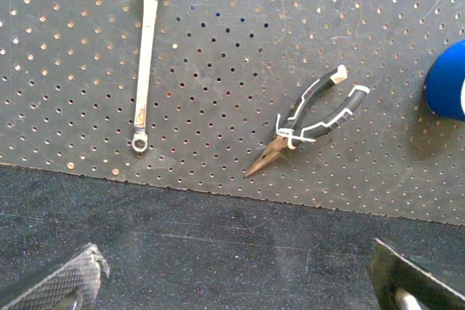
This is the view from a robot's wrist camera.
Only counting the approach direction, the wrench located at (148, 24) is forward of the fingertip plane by 226 millimeters.
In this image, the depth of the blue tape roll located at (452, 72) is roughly 294 millimeters.
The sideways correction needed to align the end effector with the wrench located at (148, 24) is 92 millimeters to the left.
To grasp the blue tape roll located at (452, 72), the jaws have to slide right.
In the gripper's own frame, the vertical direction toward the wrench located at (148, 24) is up.
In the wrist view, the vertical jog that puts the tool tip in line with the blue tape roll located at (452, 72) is 22 millimeters up.
